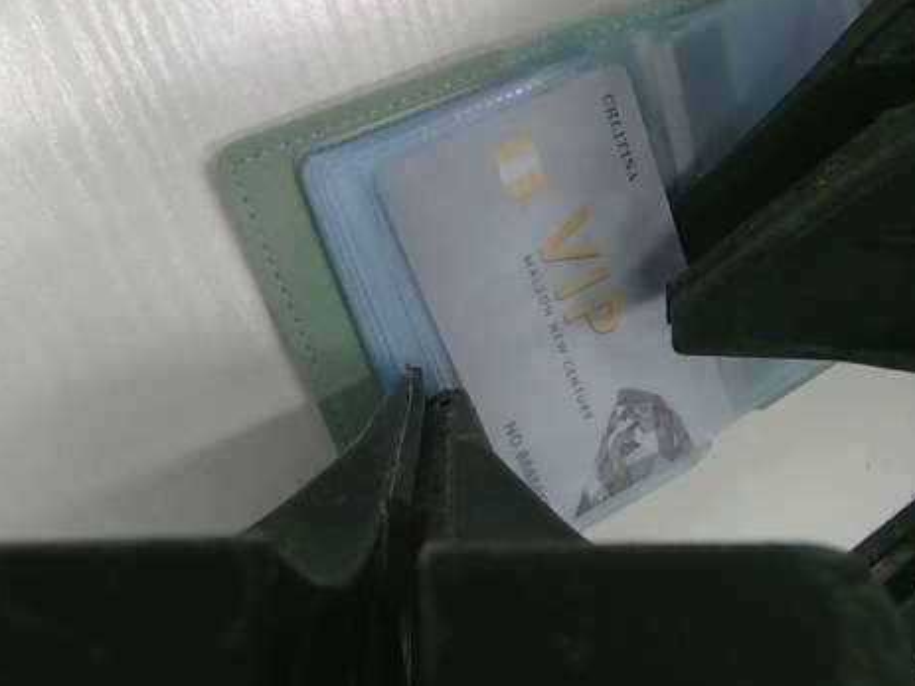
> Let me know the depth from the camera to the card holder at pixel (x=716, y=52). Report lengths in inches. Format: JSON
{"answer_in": 6.5}
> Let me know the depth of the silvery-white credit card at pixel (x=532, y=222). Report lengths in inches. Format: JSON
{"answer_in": 5.9}
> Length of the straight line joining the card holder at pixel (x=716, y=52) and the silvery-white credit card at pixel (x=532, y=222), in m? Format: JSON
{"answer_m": 0.057}
